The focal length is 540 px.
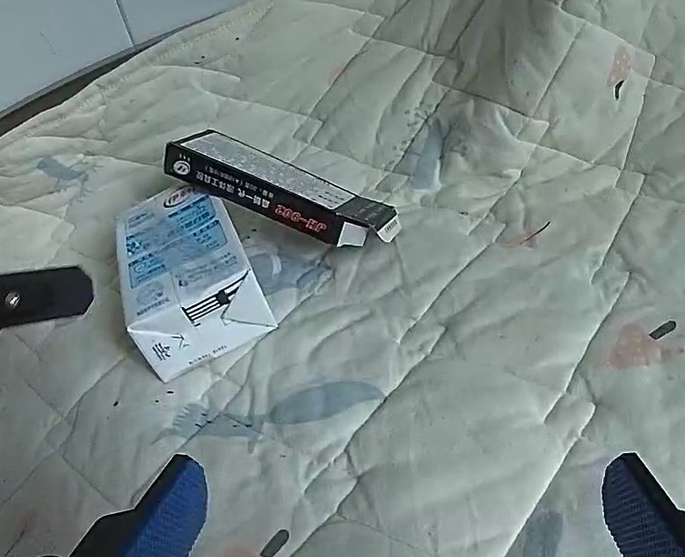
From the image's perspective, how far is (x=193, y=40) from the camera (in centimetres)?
32.0

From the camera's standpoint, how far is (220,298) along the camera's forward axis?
239mm

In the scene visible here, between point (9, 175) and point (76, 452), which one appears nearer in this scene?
point (76, 452)

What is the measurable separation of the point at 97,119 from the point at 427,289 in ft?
0.82

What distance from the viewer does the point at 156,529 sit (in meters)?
0.09

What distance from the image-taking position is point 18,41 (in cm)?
32.1

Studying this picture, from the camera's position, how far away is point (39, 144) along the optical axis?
0.33 metres

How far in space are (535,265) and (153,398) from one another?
0.20m

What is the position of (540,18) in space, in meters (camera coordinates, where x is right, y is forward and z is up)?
(0.103, 0.255, 0.142)

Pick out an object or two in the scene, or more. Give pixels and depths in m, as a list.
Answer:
- blanket [577, 241]: 0.256 m
- black box [278, 187]: 0.270 m
- carton [189, 277]: 0.240 m

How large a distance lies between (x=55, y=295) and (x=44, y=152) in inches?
8.57

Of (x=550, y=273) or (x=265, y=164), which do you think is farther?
(x=265, y=164)

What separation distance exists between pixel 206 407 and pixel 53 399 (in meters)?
0.10

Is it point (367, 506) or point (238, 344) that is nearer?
point (367, 506)

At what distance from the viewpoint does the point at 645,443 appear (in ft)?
0.55

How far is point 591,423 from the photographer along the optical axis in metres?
0.18

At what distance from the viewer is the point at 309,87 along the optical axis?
0.35 meters

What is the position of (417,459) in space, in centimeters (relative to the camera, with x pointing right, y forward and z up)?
(2.7, 19.2, -6.7)
